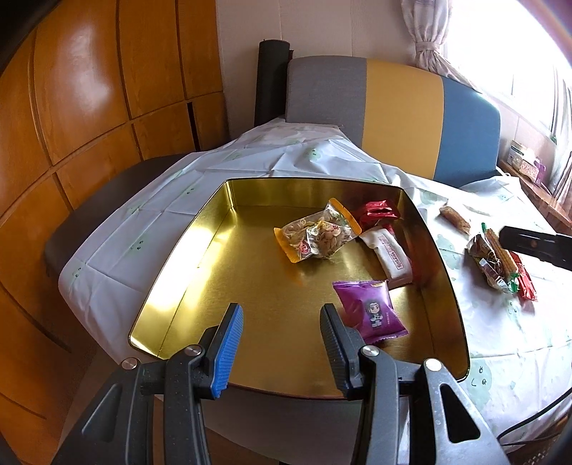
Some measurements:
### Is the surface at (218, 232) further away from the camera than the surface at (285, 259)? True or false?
true

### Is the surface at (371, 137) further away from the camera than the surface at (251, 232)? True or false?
true

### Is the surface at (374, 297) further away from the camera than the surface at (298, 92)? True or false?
false

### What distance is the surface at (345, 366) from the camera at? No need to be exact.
7 centimetres

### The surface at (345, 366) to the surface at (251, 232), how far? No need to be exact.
25 centimetres

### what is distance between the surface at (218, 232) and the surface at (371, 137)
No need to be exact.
88 centimetres

